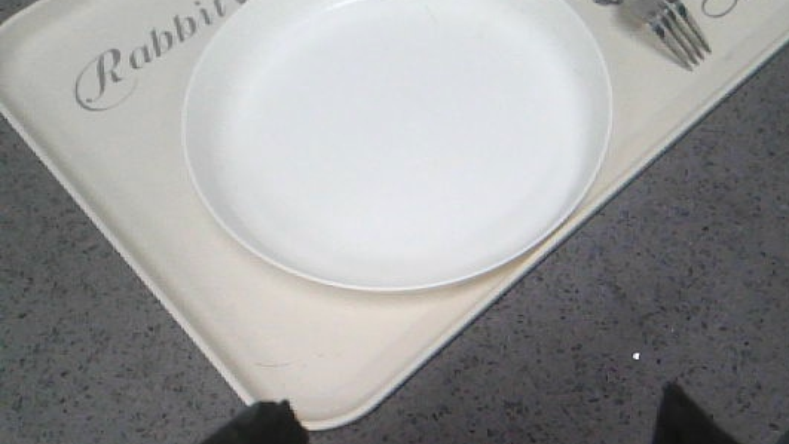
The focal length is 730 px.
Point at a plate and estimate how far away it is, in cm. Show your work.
Pixel: (394, 126)
Edge pixels: (183, 129), (609, 129)
Size in pixels = 609 - 183 = 426 px
Actual size ~ 18.3 cm
Distance = focal length * actual size / size in pixels = 730 * 18.3 / 426 = 31.4 cm
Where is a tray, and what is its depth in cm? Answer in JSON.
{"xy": [97, 60], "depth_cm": 35.6}
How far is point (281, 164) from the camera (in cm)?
32.6
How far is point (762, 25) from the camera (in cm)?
35.6
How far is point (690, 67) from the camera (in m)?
0.346
